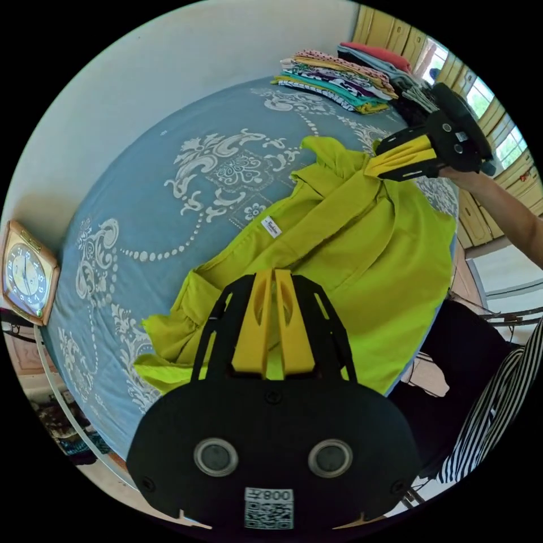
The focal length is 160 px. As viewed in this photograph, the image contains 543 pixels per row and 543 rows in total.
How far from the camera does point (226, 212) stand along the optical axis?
0.819ft

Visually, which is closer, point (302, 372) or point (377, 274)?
point (302, 372)

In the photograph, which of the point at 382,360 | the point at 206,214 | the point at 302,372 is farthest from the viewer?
the point at 206,214

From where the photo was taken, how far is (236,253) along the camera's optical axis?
23.0 centimetres

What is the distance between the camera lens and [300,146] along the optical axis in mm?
278

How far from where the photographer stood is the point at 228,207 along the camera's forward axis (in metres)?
0.251

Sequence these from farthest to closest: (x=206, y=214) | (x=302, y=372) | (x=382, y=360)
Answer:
1. (x=206, y=214)
2. (x=382, y=360)
3. (x=302, y=372)

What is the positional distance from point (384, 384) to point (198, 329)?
0.996 ft

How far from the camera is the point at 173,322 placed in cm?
19.2

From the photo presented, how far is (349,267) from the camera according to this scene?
21.5 cm

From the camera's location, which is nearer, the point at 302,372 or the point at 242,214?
the point at 302,372

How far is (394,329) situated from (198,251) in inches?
13.22

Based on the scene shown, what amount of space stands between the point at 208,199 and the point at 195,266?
12.3cm

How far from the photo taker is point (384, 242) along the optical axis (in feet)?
0.704

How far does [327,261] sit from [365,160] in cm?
23.9

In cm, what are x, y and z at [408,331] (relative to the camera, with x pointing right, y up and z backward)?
(21.8, -9.0, -19.3)

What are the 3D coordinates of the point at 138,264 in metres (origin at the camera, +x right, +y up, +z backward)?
(-0.255, 0.021, -0.233)

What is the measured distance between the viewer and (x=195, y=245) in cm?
24.0

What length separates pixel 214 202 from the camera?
252mm

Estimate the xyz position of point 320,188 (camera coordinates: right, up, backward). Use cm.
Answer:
(8.0, 15.0, -24.1)

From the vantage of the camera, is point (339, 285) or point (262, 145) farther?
point (262, 145)

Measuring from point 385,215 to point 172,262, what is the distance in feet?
1.213

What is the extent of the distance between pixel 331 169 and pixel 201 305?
315mm
